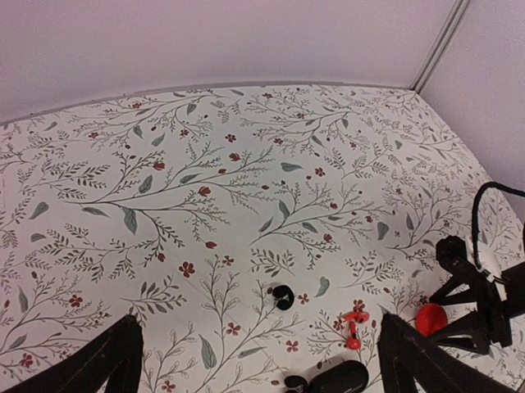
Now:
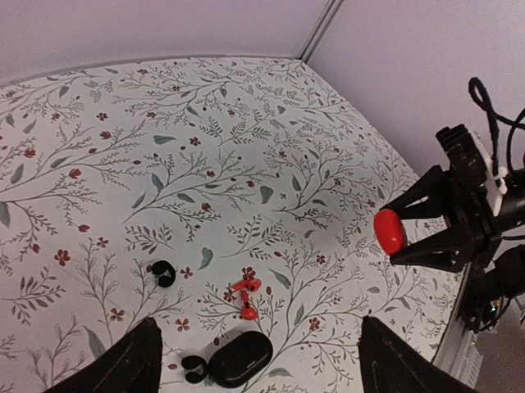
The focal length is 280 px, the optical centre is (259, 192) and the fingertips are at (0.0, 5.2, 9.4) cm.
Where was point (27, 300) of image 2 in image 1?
[146, 304]
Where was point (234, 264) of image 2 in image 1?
[347, 296]
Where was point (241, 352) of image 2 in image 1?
[340, 378]
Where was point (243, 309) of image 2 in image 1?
[349, 338]
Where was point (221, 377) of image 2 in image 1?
out of view
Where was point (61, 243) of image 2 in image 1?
[188, 256]
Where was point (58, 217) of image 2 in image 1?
[186, 231]
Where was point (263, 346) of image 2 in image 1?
[360, 376]
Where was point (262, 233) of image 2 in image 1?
[376, 269]
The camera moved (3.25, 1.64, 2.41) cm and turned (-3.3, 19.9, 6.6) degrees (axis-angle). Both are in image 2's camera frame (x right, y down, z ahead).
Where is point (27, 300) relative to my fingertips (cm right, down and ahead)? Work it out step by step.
Match in image 1: (146, 304)
Lens distortion: too large to triangulate
Depth by eye ≈ 18.2 cm
Right of the camera ≈ -21.4 cm
Down from the camera ≈ 10.0 cm
From the fingertips = (right, down, depth) - fingertips = (-21.4, 10.0, 18.2) - (0.0, 5.2, 9.4) = (-21.4, 4.8, 8.8) cm
Between the fingers? no
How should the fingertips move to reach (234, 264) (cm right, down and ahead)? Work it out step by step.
Match in image 1: (347, 296)
Lens distortion: too large to triangulate
Depth by eye ≈ 29.7 cm
Right of the camera ≈ -2.8 cm
Down from the camera ≈ 7.9 cm
From the fingertips = (right, down, depth) - fingertips = (-2.8, 7.9, 29.7) - (0.0, 5.2, 9.4) = (-2.8, 2.7, 20.3) cm
Between the fingers? no
